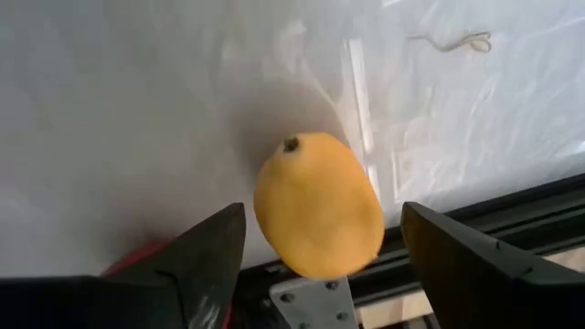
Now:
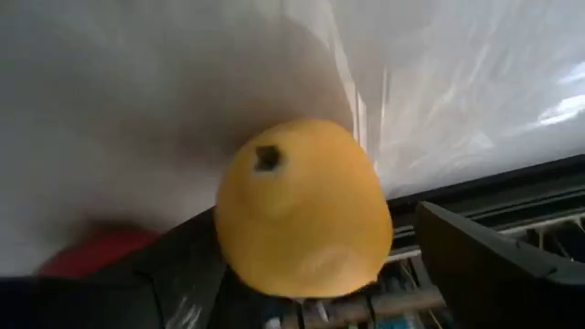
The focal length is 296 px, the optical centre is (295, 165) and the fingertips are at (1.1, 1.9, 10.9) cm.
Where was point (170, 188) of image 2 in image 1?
[212, 199]
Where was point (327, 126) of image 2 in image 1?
[329, 136]
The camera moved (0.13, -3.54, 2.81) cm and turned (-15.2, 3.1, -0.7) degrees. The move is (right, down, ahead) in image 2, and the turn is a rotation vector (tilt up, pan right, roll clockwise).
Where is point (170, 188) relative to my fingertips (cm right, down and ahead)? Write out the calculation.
Same point in image 1: (212, 199)
Lens distortion: small
With the camera's turn undone = (212, 199) rotated by (15.2, -3.1, 0.7) degrees = (194, 119)
Disparity in y = 119 - 188 = -69 px
Pixels from centre = 119 - 165 = -46 px
Depth = (focal length * move down - pixels from centre * move ahead) / disparity = (296 * (-3.54) - (-46) * 2.81) / (-69) = (-1047.84 - (-129.26)) / (-69) = -918.58 / (-69) = 13.3 cm
Right of the camera = (x - centre x) * depth / focal length = (170 - 295) * 13.3 / 296 = -5.6 cm
Down from the camera = (y - centre y) * depth / focal length = (188 - 165) * 13.3 / 296 = 1.0 cm
From the fingertips = (right, down, depth) - fingertips = (-5.6, 1.0, 13.3) - (1.1, 1.9, 10.9) = (-6.7, -0.9, 2.4) cm
Between the fingers? no
